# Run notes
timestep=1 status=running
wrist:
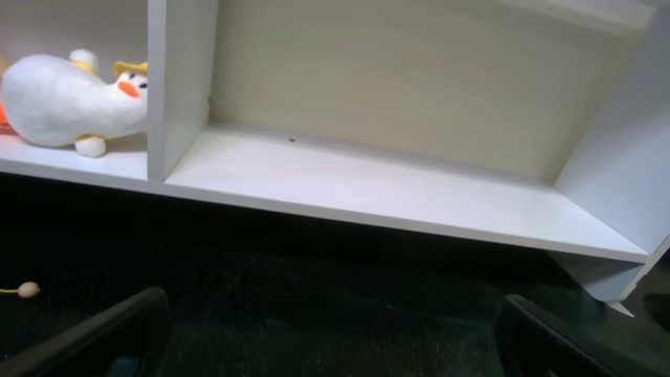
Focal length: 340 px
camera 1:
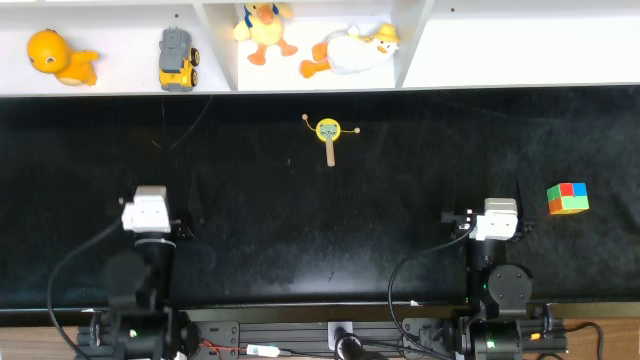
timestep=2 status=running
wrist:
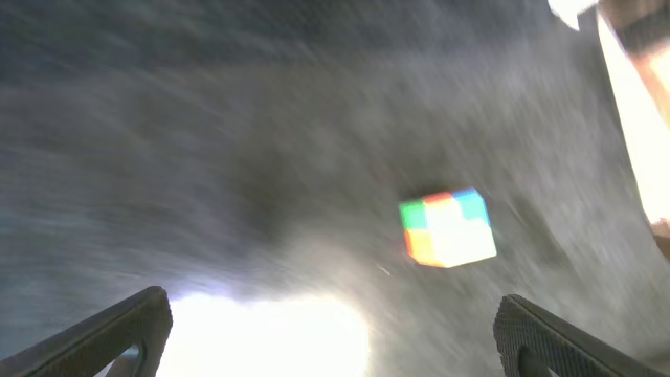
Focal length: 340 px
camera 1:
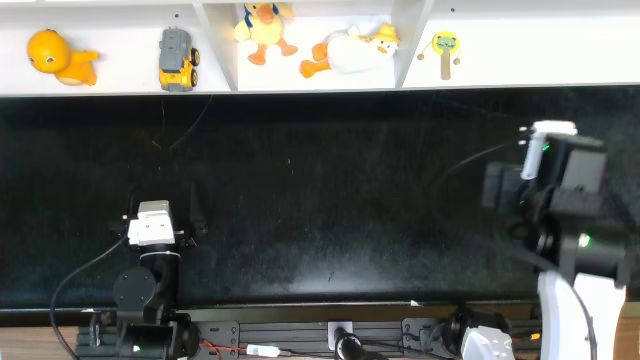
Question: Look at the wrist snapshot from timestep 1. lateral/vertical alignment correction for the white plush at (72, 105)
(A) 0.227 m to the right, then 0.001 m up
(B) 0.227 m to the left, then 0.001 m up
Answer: (B)

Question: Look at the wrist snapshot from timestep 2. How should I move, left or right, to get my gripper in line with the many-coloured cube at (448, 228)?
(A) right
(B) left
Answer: (A)

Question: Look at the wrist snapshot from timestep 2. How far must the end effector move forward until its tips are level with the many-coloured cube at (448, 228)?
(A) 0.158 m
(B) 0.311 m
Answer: (A)

